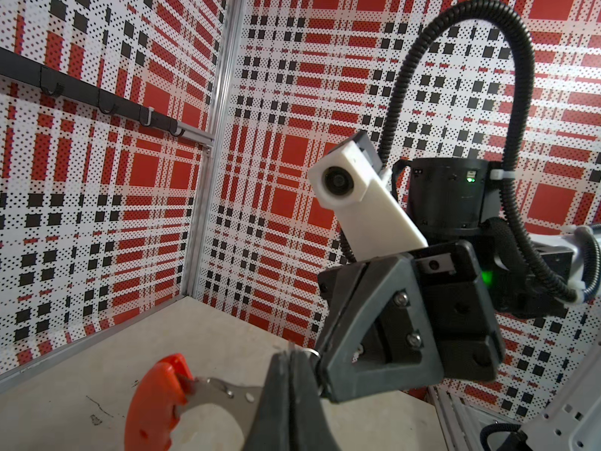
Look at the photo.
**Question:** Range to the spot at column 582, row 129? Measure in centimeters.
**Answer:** Around 54.5 centimetres.

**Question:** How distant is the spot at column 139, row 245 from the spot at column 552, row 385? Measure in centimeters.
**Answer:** Looks like 101.3 centimetres.

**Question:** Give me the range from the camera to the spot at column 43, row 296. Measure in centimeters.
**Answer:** I'd say 45.5 centimetres.

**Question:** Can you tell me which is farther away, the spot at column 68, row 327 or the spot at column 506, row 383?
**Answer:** The more distant is the spot at column 506, row 383.

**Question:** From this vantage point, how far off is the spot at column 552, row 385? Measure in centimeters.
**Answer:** Looks like 60.0 centimetres.

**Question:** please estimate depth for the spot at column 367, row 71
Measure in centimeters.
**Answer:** The camera is 63.5 centimetres from the spot at column 367, row 71.

